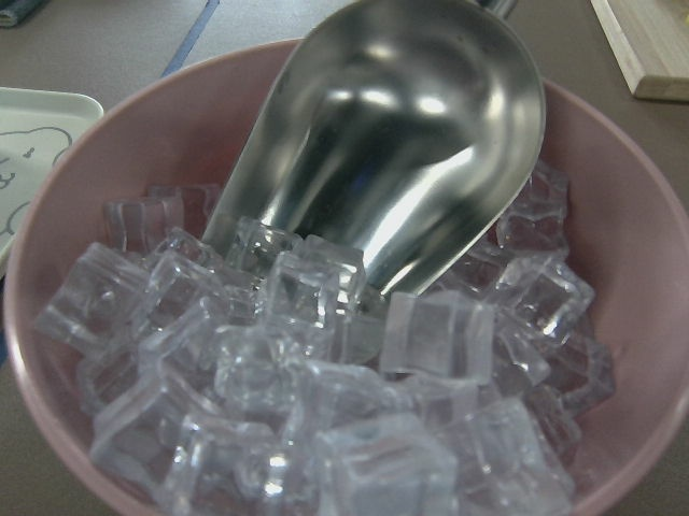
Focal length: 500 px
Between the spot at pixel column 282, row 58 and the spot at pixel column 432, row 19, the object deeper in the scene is the spot at pixel column 282, row 58.
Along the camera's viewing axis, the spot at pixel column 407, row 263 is 0.179 m out.
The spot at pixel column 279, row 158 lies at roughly 0.187 m from the camera.
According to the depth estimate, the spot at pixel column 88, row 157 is 0.179 m from the camera.
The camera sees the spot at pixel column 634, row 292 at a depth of 0.169 m.
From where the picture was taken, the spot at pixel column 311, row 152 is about 0.185 m away.
